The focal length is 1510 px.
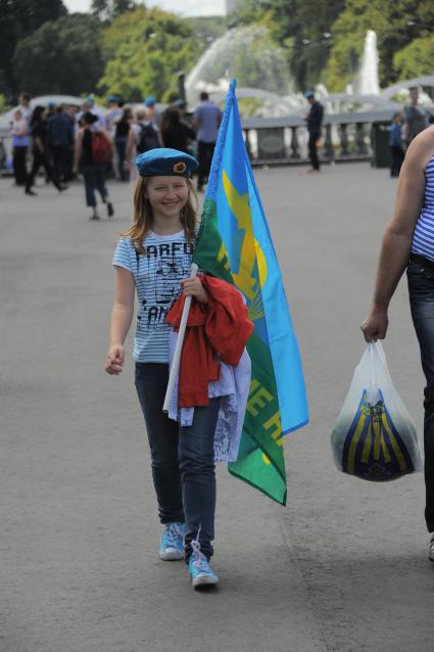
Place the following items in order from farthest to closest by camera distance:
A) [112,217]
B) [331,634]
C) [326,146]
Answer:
[326,146], [112,217], [331,634]

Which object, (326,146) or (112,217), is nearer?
(112,217)

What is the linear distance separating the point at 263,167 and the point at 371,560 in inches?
1262

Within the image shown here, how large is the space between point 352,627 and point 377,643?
0.16m

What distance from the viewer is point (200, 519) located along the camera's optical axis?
4.85 metres

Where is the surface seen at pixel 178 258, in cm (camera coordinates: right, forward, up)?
(-13, 495, 22)

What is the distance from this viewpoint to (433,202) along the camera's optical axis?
4.89m

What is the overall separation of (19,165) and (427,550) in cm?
2613

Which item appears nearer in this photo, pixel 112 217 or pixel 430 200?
pixel 430 200

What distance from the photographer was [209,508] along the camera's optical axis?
4.87 meters

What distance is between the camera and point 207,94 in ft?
88.2

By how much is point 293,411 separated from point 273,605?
2.49 feet

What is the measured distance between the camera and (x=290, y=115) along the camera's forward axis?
38.5 metres

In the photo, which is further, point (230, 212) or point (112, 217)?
point (112, 217)

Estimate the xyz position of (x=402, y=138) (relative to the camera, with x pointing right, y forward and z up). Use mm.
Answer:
(3483, 28328, 3512)

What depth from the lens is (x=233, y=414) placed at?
495 cm

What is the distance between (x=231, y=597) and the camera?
479 centimetres

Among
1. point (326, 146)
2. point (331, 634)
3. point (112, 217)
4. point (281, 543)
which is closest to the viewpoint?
point (331, 634)

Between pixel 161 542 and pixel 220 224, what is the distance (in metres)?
1.15

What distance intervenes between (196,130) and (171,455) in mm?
22784

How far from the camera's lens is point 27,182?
93.2 feet

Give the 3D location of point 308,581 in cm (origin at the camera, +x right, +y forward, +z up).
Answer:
(30, 493, -83)

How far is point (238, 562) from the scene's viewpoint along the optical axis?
17.0 feet
